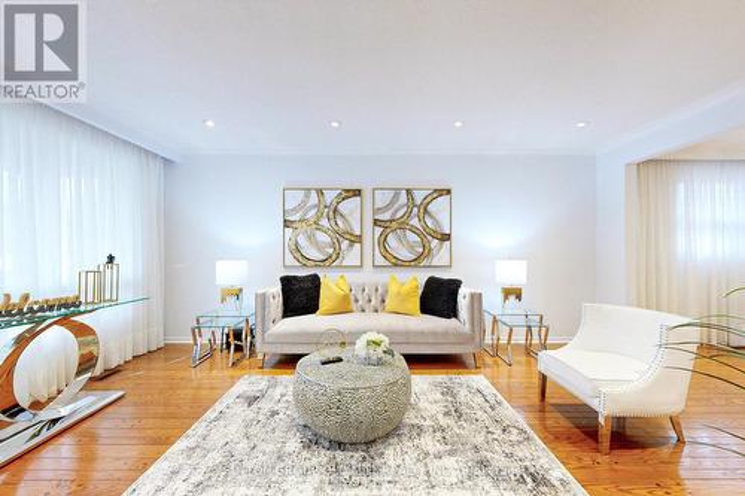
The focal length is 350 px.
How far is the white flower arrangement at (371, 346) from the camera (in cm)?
208.8
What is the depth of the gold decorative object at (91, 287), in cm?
296.6
